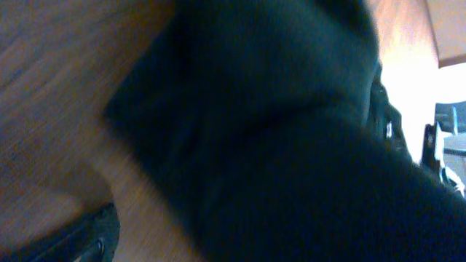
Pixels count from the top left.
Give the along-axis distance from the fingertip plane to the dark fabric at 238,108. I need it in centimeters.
3.1 cm.

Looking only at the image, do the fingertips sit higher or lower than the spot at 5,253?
Higher.

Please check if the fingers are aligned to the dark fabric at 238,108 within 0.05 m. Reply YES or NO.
YES.

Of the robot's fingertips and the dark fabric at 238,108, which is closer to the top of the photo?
The dark fabric at 238,108.

